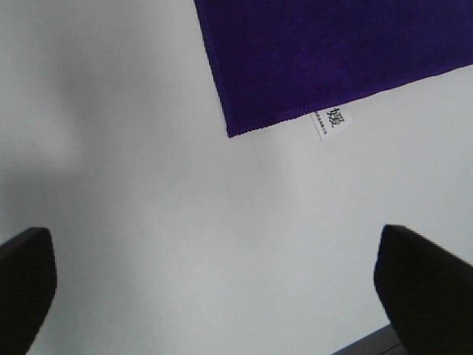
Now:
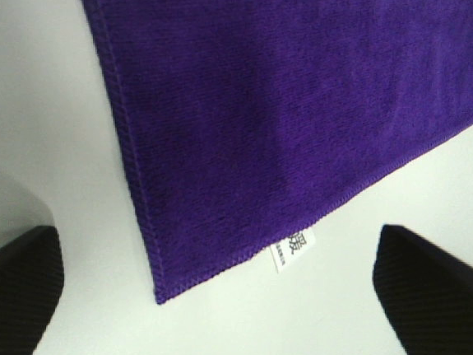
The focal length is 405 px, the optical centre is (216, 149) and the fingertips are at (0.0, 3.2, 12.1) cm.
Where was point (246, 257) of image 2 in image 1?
[291, 117]
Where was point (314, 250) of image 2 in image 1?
[351, 128]
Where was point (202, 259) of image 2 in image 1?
[258, 112]
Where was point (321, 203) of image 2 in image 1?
[352, 88]
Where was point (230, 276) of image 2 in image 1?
[282, 131]
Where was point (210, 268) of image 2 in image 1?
[265, 120]
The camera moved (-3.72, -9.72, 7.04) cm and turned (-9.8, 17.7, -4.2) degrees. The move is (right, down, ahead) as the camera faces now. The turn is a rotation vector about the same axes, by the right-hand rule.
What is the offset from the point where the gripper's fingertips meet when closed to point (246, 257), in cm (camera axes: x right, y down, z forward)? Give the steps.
Match in image 1: (291, 117)
Lens distortion: small
With the camera's turn undone = (291, 117) rotated by (9.8, -17.7, 4.2) degrees = (170, 47)
Shift in y = 47 − 257 = -210 px
Pixels from centre = 47 − 149 = -102 px
Depth = (focal length × move down − pixels from centre × move ahead) ÷ shift = (405 × (-9.72) − (-102) × 7.04) ÷ (-210) = (-3936.6 − (-718.08)) ÷ (-210) = -3218.52 ÷ (-210) = 15.3 cm
Right of the camera = (x − centre x) × depth ÷ focal length = (246 − 216) × 15.3 ÷ 405 = 1.1 cm
Down from the camera = (y − centre y) × depth ÷ focal length = (257 − 149) × 15.3 ÷ 405 = 4.1 cm
Offset = (right, down, depth) − fingertips = (1.1, 4.1, 15.3) − (0.0, 3.2, 12.1) = (1.1, 0.9, 3.2) cm
Would closing now pinch that exact spot? no
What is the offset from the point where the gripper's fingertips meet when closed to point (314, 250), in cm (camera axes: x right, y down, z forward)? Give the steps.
Match in image 1: (351, 128)
Lens distortion: small
With the camera's turn undone = (351, 128) rotated by (9.8, -17.7, 4.2) degrees = (226, 65)
Shift in y = 65 − 250 = -185 px
Pixels from centre = 65 − 149 = -84 px
Depth = (focal length × move down − pixels from centre × move ahead) ÷ shift = (405 × (-9.72) − (-84) × 7.04) ÷ (-185) = (-3936.6 − (-591.36)) ÷ (-185) = -3345.24 ÷ (-185) = 18.1 cm
Right of the camera = (x − centre x) × depth ÷ focal length = (314 − 216) × 18.1 ÷ 405 = 4.4 cm
Down from the camera = (y − centre y) × depth ÷ focal length = (250 − 149) × 18.1 ÷ 405 = 4.5 cm
Offset = (right, down, depth) − fingertips = (4.4, 4.5, 18.1) − (0.0, 3.2, 12.1) = (4.4, 1.3, 6.0) cm
Would closing now pinch that exact spot? no
